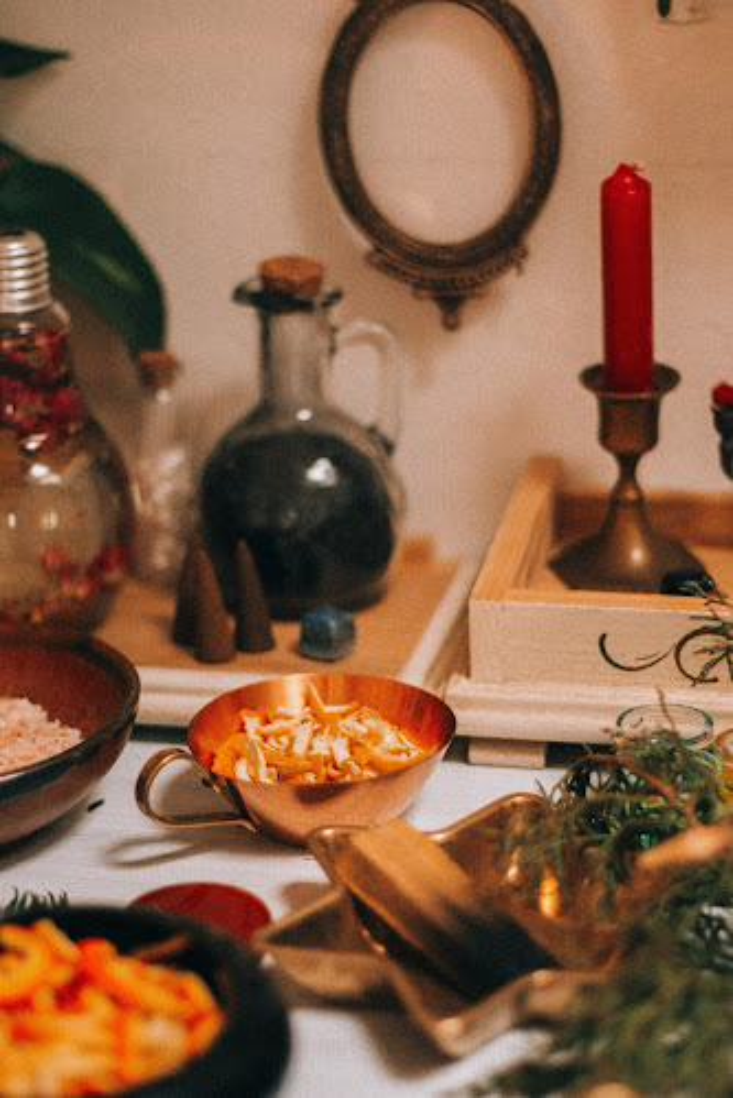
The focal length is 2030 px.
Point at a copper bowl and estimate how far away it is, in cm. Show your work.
Position in the image: (320, 797)
Endpoints: (137, 788), (454, 731)
Size in the image = √((454 − 137)² + (788 − 731)²) = 322 px
True size ≈ 12.2 cm
Distance from the camera = focal length × true size / size in the image = 2030 × 12.2 / 322 = 76.9 cm
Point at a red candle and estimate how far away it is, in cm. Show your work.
Position in the image: (626, 282)
Endpoints: (626, 166), (628, 390)
Size in the image = √((628 − 626)² + (390 − 166)²) = 224 px
True size ≈ 9.6 cm
Distance from the camera = focal length × true size / size in the image = 2030 × 9.6 / 224 = 87.0 cm
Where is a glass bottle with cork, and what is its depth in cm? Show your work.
Position in the image: (307, 458)
Endpoints: (298, 256), (307, 608)
Size in the image = √((307 − 298)² + (608 − 256)²) = 352 px
True size ≈ 16.0 cm
Distance from the camera = focal length × true size / size in the image = 2030 × 16.0 / 352 = 92.3 cm
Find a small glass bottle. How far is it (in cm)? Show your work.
Position in the image: (161, 476)
Endpoints: (161, 353), (161, 586)
Size in the image = 586 − 353 = 233 px
True size ≈ 11.5 cm
Distance from the camera = focal length × true size / size in the image = 2030 × 11.5 / 233 = 100.2 cm
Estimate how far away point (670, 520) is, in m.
0.979
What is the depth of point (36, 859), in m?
0.779
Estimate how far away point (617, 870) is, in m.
0.719
